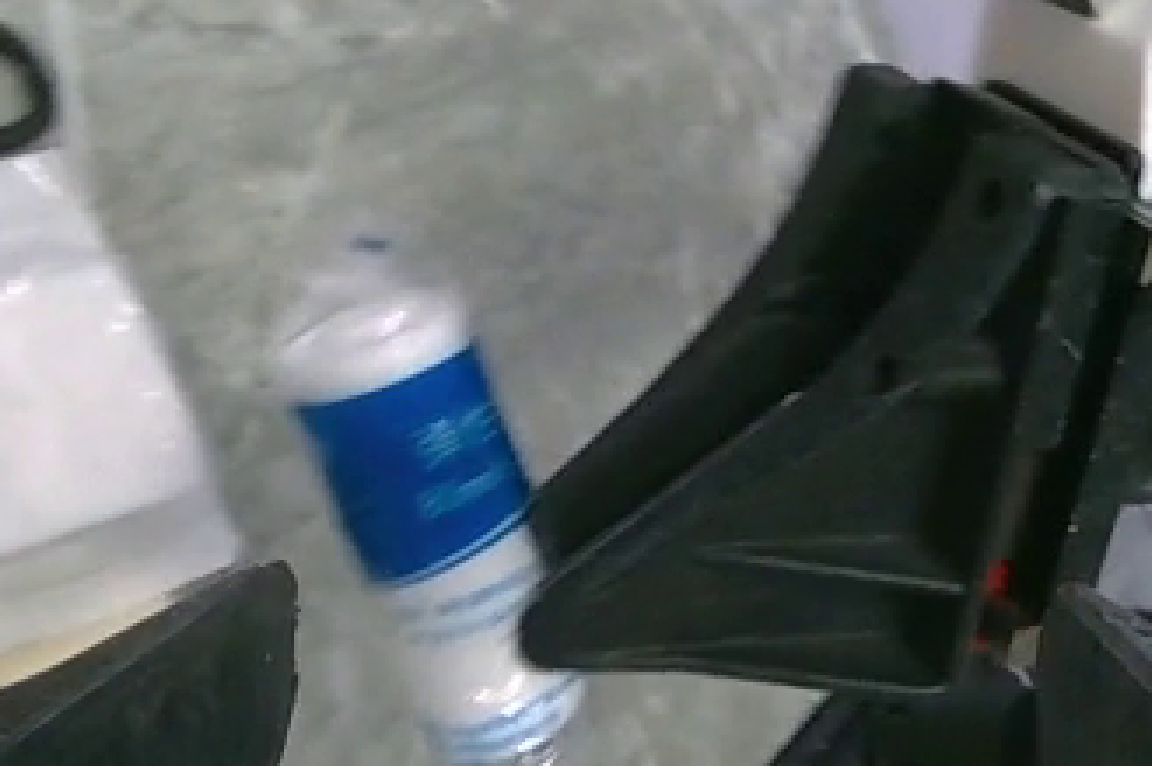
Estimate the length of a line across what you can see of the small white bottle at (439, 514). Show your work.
True size ~ 3.1 cm
Edges: (354, 549), (525, 479)
Apparent size = sqrt((525 - 354)**2 + (549 - 479)**2) = 185 px
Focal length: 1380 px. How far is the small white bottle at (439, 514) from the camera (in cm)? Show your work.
Distance = focal length * true size / apparent size = 1380 * 3.1 / 185 = 23.1 cm
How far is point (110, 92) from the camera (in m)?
0.36
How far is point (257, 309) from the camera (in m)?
0.38
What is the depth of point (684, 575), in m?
0.24
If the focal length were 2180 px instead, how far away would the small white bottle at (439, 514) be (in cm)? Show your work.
Distance = focal length * true size / apparent size = 2180 * 3.1 / 185 = 36.5 cm
